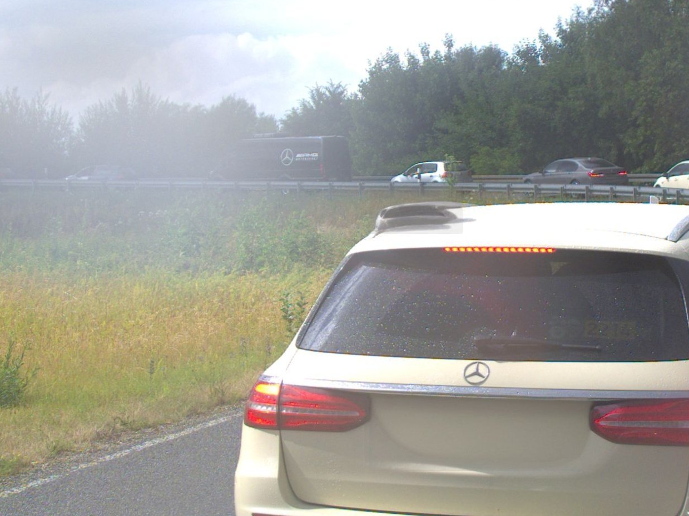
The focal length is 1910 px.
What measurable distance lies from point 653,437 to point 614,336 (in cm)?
32

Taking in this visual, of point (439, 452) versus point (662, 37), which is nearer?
point (439, 452)

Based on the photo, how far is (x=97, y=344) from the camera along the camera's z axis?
1913 cm

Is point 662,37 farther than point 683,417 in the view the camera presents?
Yes

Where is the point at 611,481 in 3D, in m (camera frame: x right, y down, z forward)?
(0.77, 0.64, 5.51)

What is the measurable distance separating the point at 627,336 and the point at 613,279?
0.18 metres

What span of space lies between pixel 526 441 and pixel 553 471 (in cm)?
14

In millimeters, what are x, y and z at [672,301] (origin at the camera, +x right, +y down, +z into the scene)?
(956, 127, 5583)

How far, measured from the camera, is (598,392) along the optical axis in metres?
5.51

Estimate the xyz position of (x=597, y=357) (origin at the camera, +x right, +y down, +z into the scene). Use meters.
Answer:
(0.74, 0.29, 5.57)

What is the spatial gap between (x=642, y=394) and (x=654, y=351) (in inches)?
5.0

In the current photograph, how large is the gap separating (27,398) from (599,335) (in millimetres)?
9629

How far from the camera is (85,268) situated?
3110 cm

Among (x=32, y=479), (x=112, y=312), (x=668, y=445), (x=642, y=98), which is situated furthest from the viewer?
(x=642, y=98)

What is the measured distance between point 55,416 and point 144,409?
2.18 feet

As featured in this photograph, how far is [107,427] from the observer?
41.2 feet

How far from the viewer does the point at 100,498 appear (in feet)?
31.5

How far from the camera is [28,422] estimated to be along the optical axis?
13221mm

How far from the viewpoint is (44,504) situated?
9.58m

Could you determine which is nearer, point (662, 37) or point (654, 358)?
point (654, 358)

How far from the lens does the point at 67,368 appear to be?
698 inches

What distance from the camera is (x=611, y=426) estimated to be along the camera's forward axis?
5.50 meters

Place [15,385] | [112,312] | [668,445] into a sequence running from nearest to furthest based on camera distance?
[668,445], [15,385], [112,312]
